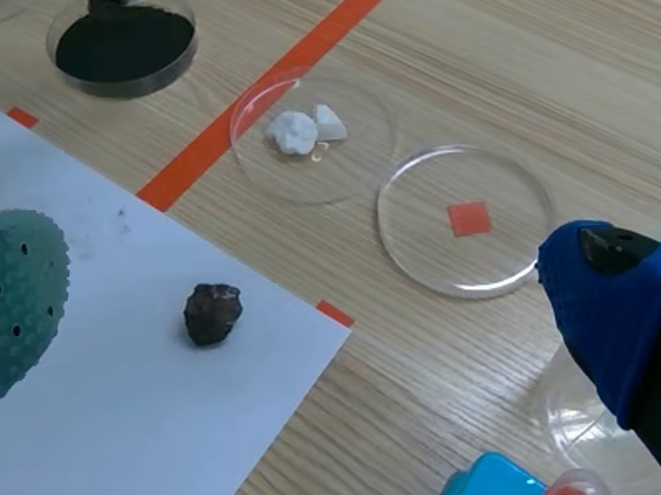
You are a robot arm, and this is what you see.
the dark brown mineral at (x=214, y=308) aperture needed ... 25 mm.
